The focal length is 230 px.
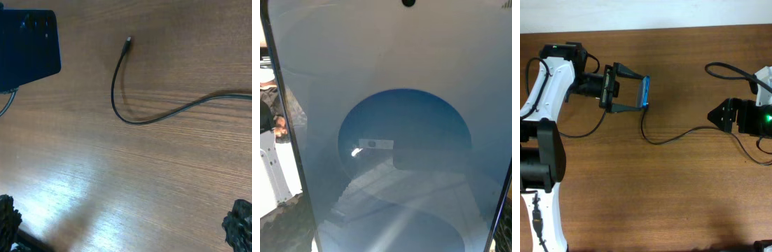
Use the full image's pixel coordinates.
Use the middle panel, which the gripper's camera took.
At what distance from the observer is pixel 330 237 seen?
96 mm

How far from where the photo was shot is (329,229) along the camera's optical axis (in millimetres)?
94

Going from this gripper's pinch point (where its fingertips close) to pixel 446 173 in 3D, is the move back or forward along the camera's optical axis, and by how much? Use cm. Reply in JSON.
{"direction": "back", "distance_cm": 1.8}

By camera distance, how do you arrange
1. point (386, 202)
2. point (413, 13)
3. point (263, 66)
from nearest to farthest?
point (413, 13) → point (386, 202) → point (263, 66)

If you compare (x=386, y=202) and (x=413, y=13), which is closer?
(x=413, y=13)

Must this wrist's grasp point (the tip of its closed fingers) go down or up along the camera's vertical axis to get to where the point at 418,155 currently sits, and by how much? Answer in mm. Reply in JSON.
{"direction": "up", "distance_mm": 24}

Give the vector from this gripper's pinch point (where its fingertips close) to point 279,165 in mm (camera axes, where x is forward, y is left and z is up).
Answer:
(409, 233, -50)

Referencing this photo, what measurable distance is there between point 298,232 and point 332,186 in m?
0.02

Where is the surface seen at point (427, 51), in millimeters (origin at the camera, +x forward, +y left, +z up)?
(61, -11, 20)

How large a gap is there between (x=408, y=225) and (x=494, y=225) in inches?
1.32

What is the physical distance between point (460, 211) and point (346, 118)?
0.05m

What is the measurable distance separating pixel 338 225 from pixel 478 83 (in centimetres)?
7.5

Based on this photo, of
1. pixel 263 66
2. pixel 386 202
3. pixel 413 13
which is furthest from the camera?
pixel 263 66

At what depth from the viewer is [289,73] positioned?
68mm

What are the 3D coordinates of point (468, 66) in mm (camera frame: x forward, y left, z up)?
(61, -23, 16)

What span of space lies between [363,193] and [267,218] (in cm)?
3.0

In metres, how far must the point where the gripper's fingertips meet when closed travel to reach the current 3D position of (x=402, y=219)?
0.007

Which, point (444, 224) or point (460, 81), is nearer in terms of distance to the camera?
point (460, 81)

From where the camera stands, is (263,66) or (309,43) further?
(263,66)

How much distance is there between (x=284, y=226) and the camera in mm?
73

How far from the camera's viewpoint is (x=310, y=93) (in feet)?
0.23

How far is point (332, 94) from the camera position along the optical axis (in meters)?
0.07

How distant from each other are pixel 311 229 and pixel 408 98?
6.6 cm

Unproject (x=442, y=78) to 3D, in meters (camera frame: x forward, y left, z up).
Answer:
(0.063, -0.016, 0.013)

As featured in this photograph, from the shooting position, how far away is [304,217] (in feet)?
0.28

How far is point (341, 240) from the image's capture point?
96 millimetres

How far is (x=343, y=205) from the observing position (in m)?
0.09
